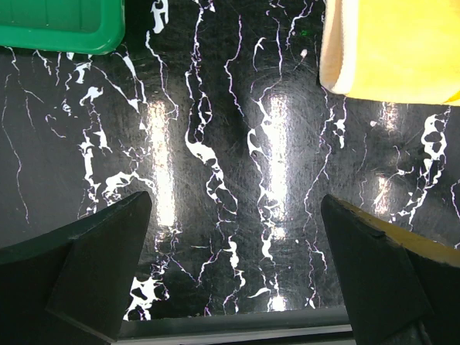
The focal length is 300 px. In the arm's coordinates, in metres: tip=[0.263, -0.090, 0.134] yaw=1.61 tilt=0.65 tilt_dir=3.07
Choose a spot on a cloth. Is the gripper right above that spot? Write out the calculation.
Cloth: at (404, 35)
Spot straight below the gripper: (226, 152)
Offset right in the picture ~ 0.146 m
Offset up in the picture ~ 0.100 m
Picture right, in the arm's axes = (cos(yaw), sin(yaw)) = (cos(1.61), sin(1.61)) = (-0.039, 0.999)
Picture up, in the arm's axes = (-sin(yaw), cos(yaw)) = (-0.999, -0.039)
Move = offset right * picture right + offset up * picture up = 0.146 * (-0.039, 0.999) + 0.100 * (-0.999, -0.039) = (-0.106, 0.142) m
Target = tip + move = (0.263, -0.090) + (-0.106, 0.142) = (0.157, 0.052) m
Distance to move = sqrt((-0.106)**2 + 0.142**2) = 0.177 m
Lined up (within 0.02 m)? 0.177 >= 0.02, so no
